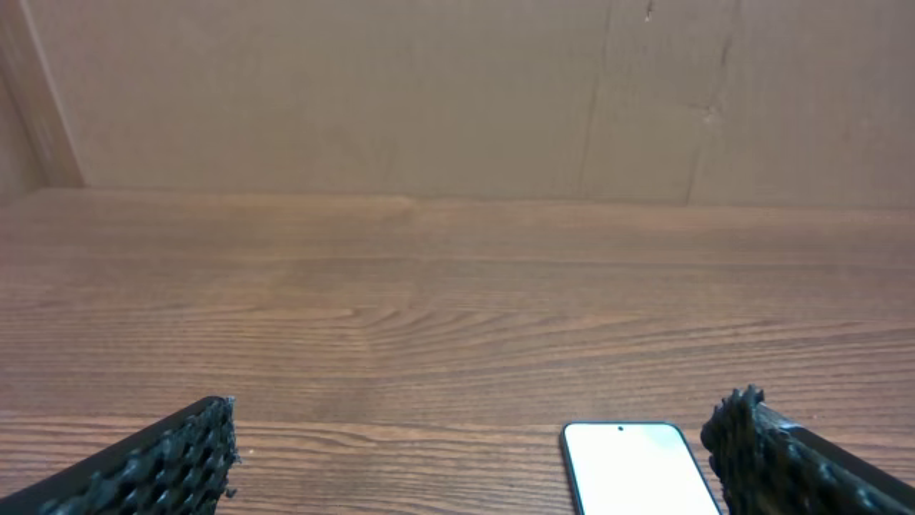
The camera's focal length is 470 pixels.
fingertip centering move for the phone: right 10.2cm / down 15.5cm
remaining stroke from the gripper tips to the phone: 12.1cm
